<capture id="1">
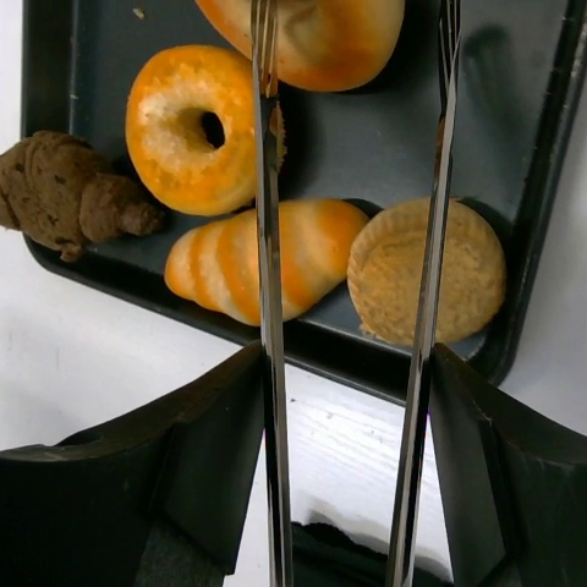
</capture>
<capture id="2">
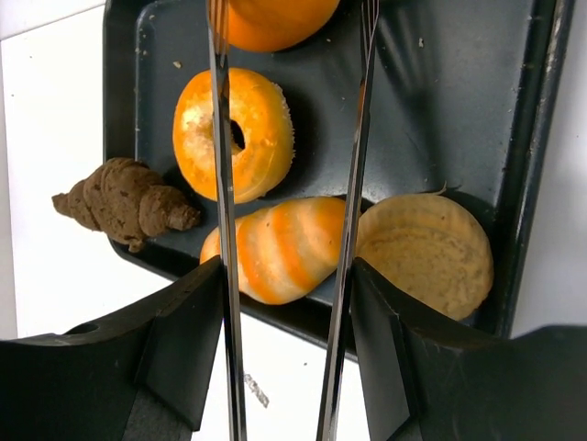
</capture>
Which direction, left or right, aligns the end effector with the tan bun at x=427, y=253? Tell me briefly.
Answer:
Going by the photo, right.
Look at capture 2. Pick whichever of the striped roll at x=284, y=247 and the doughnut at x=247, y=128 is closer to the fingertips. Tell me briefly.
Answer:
Pretty sure it's the striped roll.
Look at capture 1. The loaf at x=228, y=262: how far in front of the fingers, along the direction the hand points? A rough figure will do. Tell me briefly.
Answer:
About 3 in along the axis.
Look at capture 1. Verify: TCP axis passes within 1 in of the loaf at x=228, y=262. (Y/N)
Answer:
N
